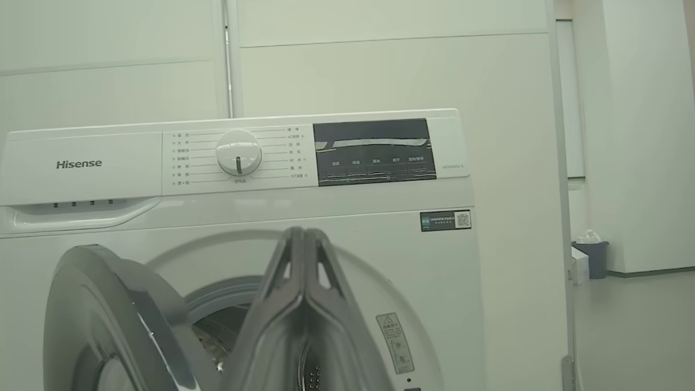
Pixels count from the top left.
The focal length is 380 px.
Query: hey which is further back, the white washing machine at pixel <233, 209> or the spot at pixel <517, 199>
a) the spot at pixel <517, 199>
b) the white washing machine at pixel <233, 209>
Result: a) the spot at pixel <517, 199>
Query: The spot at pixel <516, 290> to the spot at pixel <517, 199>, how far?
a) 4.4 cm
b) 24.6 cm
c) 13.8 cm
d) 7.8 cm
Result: b) 24.6 cm
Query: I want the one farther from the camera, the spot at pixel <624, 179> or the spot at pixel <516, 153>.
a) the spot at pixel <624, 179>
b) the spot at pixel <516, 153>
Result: a) the spot at pixel <624, 179>
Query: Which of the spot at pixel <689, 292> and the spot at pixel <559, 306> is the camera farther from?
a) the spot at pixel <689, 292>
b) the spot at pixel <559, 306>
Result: a) the spot at pixel <689, 292>
